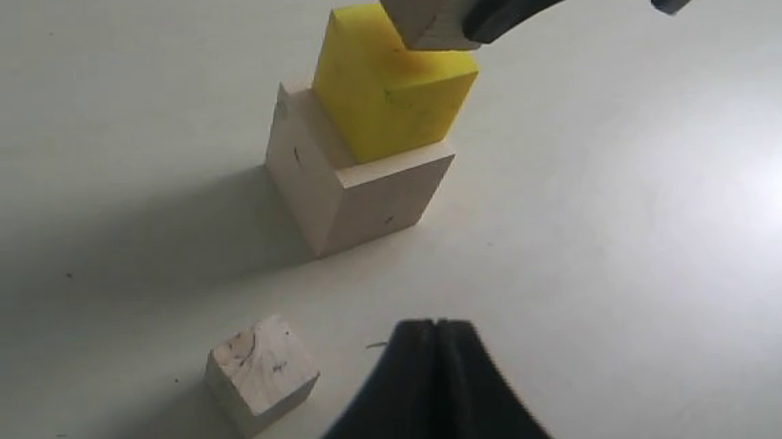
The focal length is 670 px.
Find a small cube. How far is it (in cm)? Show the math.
Pixel: (261, 372)
Endpoints: (220, 401), (303, 343)
Size in pixels = √((303 − 220)² + (401 − 343)²) = 101 px
Physical size ≈ 5.0 cm
Distance = focal length × physical size ÷ size in pixels = 670 × 5.0 ÷ 101 = 33.2 cm
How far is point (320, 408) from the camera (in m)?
0.366
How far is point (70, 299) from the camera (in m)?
0.358
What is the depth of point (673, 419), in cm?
43.4
